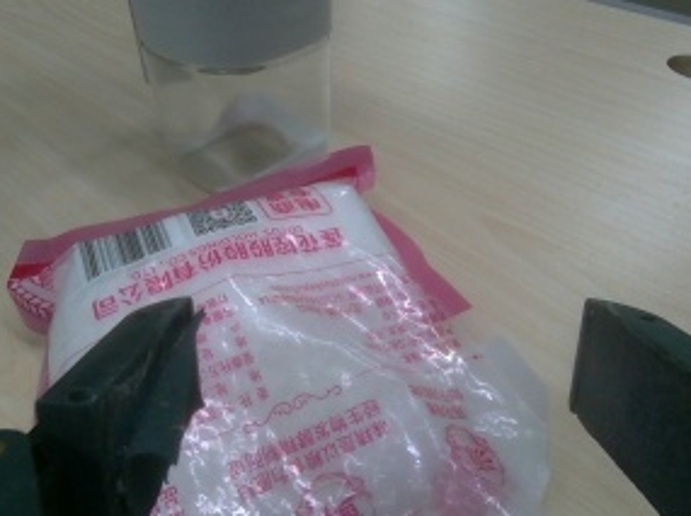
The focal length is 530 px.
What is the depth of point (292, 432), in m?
0.14
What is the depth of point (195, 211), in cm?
18.7
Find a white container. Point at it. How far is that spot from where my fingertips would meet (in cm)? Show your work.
Where the fingertips would meet: at (377, 321), depth ~ 11.2 cm
White container: at (236, 54), depth ~ 20.7 cm
Ahead = object depth - fingertip depth = 20.7 - 11.2 = 9.5 cm
Right of the fingertips ~ -4.8 cm
Down from the fingertips ~ -10.0 cm
Straight-line distance = sqrt(ahead**2 + right**2 + down**2) = sqrt(9.5**2 + (-4.8)**2 + (-10.0)**2) = 14.6 cm
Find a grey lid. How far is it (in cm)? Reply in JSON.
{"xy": [207, 32], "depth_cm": 20.2}
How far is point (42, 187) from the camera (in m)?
0.27
